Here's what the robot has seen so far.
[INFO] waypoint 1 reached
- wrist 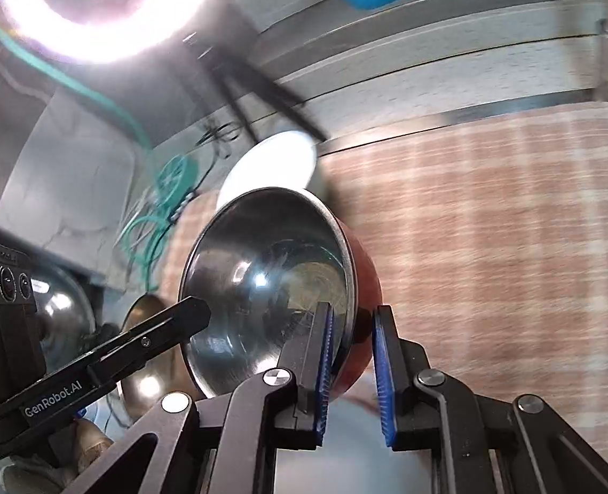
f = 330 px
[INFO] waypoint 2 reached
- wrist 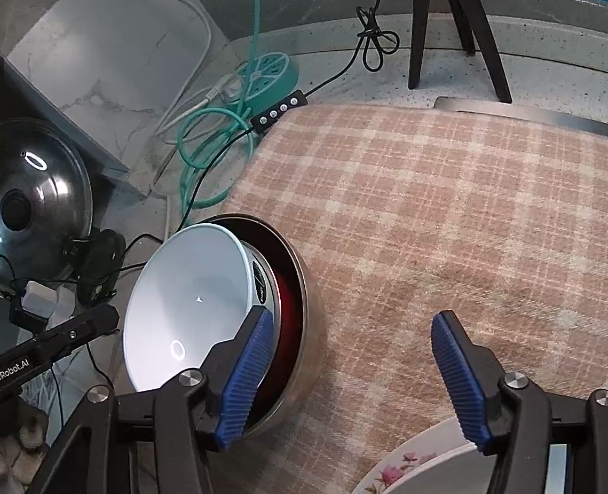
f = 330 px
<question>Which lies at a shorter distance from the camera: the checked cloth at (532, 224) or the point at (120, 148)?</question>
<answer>the checked cloth at (532, 224)</answer>
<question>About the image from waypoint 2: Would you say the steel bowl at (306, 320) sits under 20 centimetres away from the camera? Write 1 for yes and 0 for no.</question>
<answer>1</answer>
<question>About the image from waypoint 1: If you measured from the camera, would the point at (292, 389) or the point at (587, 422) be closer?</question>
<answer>the point at (292, 389)</answer>
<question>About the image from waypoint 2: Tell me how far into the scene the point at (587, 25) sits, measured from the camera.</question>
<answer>18.9 centimetres</answer>
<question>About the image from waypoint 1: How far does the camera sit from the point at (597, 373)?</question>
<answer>13.3 centimetres</answer>
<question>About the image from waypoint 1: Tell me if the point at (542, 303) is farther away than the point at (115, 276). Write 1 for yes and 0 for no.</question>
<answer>0</answer>
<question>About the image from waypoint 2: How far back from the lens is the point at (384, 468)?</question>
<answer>14.7 centimetres</answer>
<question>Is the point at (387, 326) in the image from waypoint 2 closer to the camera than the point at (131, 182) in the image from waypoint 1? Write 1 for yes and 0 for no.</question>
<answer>1</answer>
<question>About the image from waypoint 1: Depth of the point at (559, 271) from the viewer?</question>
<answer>17.1 centimetres</answer>
